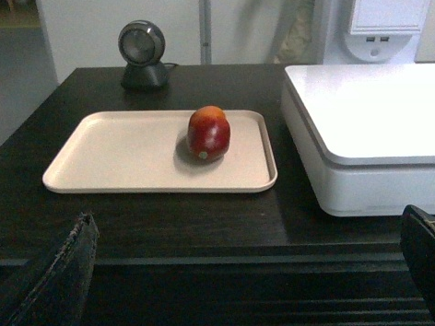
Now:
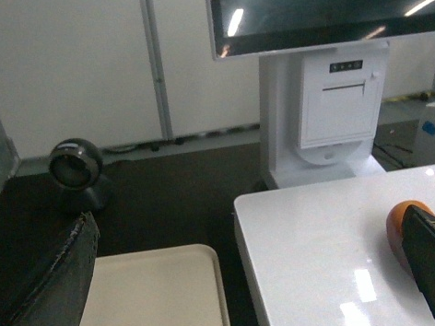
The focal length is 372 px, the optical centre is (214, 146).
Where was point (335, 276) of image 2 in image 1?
[375, 107]
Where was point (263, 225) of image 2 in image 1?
[311, 80]
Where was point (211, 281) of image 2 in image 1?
[256, 133]
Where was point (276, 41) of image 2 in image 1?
out of view
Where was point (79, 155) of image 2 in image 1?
[148, 31]
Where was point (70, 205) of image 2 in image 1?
[131, 81]
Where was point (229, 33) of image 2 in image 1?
out of view
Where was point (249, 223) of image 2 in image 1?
[298, 78]
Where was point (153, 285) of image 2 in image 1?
hidden
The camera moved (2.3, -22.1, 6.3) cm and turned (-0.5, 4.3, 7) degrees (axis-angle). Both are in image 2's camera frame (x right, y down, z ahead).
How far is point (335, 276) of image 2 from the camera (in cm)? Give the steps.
Same point in image 1: (375, 107)
Lens distortion: small
Without the rotation = (375, 107) rotated by (0.5, -4.3, -7) degrees = (337, 88)
Disparity in y = 88 - 276 = -188 px
Pixels from centre = 88 - 146 = -58 px
Depth = (focal length * move down - pixels from centre * move ahead) / disparity = (372 * (-22.1) - (-58) * 6.3) / (-188) = (-8221.2 - (-365.4)) / (-188) = -7855.8 / (-188) = 41.8 cm
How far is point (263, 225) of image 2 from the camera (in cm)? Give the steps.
Same point in image 1: (311, 80)
Lens distortion: small
Without the rotation = (311, 80) rotated by (0.5, -4.3, -7) degrees = (273, 68)
Disparity in y = 68 - 225 = -157 px
Pixels from centre = 68 - 146 = -78 px
Depth = (focal length * move down - pixels from centre * move ahead) / disparity = (372 * (-22.1) - (-78) * 6.3) / (-157) = (-8221.2 - (-491.4)) / (-157) = -7729.8 / (-157) = 49.2 cm
